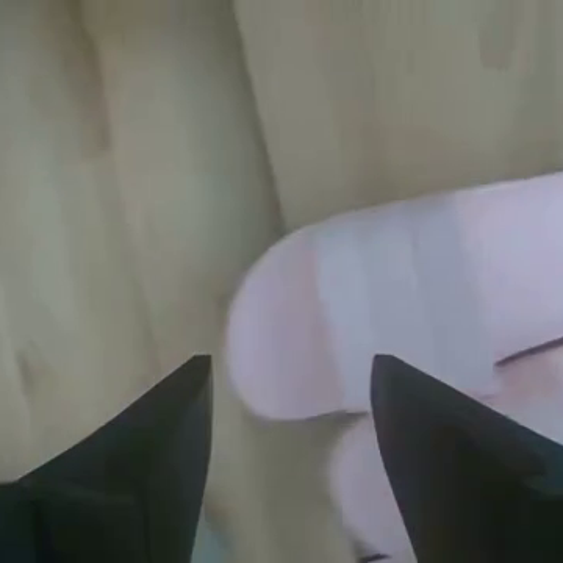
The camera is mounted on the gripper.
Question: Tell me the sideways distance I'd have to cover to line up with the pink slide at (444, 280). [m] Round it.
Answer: It comes to 0.08 m to the right.

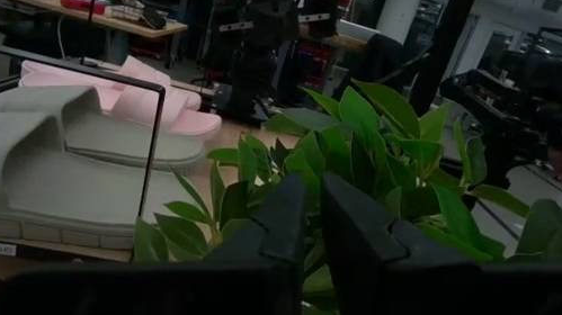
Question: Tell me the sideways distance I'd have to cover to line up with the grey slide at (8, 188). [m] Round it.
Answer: It comes to 0.20 m to the left.

